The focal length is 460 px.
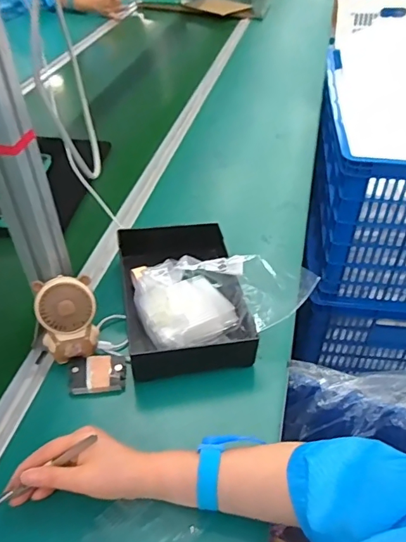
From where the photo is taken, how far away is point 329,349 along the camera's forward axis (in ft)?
4.064

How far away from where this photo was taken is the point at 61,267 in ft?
1.971

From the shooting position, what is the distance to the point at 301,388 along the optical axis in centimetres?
75.2

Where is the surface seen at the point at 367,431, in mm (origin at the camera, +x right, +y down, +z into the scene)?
(262, 256, 699)

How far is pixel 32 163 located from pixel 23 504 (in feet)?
1.159

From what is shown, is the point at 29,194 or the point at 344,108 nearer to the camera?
the point at 29,194

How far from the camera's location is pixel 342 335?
3.984 feet

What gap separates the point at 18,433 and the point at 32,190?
27.1cm

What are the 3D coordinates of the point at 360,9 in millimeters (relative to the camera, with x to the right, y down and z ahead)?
(649, -1050, 1978)

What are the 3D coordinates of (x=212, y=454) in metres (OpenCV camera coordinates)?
(0.009, 0.178, 0.433)

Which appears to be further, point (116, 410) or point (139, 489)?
point (116, 410)

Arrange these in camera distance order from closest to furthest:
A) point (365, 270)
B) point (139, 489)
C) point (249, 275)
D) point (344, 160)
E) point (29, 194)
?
point (139, 489), point (29, 194), point (249, 275), point (344, 160), point (365, 270)

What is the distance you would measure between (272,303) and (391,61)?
1.427 metres

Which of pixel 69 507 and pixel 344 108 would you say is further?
pixel 344 108

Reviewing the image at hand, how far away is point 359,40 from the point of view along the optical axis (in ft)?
6.142

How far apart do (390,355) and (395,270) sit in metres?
0.276

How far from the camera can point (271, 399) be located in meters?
0.561

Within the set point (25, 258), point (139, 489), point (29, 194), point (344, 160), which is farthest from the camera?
point (344, 160)

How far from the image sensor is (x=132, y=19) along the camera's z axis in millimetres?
1806

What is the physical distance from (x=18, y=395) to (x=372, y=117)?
1331mm

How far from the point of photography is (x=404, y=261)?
3.466 ft

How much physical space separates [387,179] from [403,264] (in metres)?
0.226

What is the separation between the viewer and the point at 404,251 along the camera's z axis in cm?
104.2
